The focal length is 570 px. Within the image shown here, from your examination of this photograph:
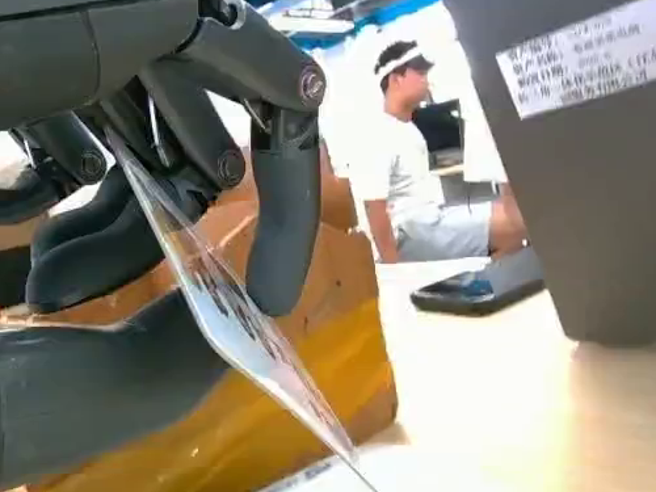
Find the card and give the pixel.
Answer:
[243,323]

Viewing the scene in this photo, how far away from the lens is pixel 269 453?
22.1 centimetres

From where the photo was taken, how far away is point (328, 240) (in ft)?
0.81

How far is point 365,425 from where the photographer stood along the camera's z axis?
10.45 inches

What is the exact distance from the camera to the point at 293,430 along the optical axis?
230 millimetres

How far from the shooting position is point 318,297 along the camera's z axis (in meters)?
0.24

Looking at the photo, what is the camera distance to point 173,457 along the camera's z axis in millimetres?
190
